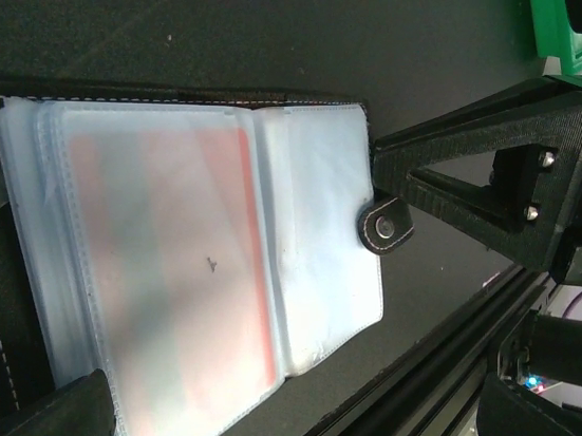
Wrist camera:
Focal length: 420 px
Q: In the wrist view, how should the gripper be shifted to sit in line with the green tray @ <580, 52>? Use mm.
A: Move 252 millimeters right and 78 millimeters up to align with the green tray @ <580, 52>.
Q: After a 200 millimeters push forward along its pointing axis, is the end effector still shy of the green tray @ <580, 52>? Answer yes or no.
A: Yes
